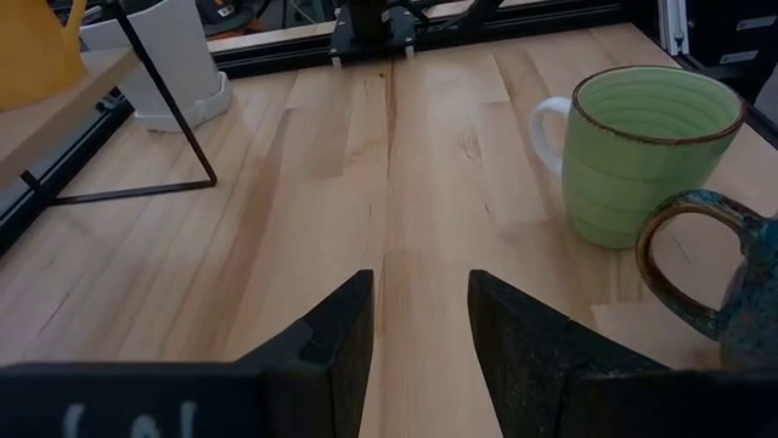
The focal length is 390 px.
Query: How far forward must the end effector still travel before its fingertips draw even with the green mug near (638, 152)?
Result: About 11.7 centimeters.
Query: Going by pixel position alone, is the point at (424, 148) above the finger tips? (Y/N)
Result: Y.
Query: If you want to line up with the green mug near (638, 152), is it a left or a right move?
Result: I'm going with right.
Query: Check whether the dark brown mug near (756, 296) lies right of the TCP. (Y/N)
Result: Y.
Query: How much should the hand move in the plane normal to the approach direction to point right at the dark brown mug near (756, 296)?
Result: The gripper should go 14.9 centimeters to the right and 3.3 centimeters down.
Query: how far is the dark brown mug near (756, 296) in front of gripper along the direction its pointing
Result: Still 5.3 centimeters.
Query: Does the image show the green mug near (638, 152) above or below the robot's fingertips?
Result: In the image, the green mug near (638, 152) is above the robot's fingertips.
